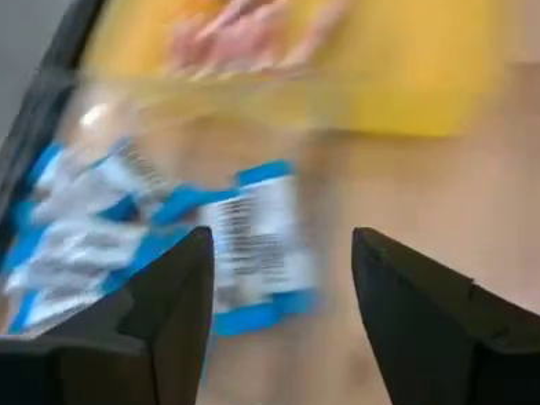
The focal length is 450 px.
Vertical direction of the white-and-blue rectangular candy bar wrapper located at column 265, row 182 from the yellow tray located at column 409, row 62 in the frame: down
The white-and-blue rectangular candy bar wrapper is placed, relative to the yellow tray located at column 409, row 62, to the left in this shot.
